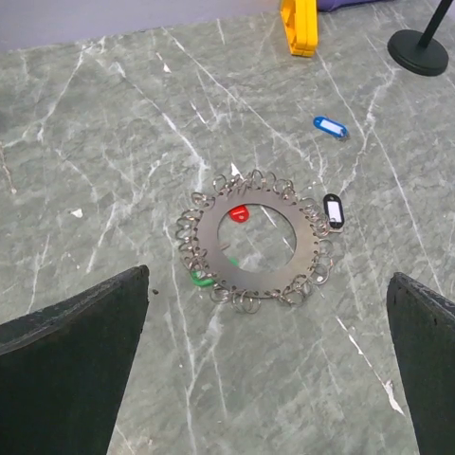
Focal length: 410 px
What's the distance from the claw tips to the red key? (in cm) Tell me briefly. Estimated at 31.3 cm.
